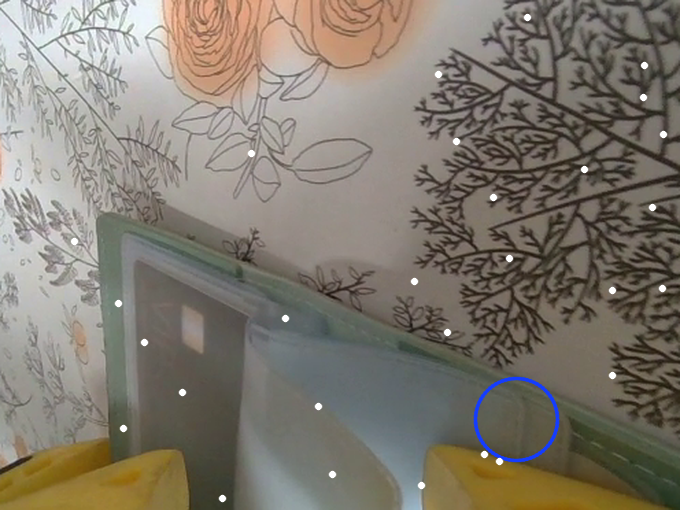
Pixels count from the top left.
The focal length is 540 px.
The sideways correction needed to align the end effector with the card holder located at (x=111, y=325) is 5.9 centimetres left.
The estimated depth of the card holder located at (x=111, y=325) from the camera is 16.6 centimetres.
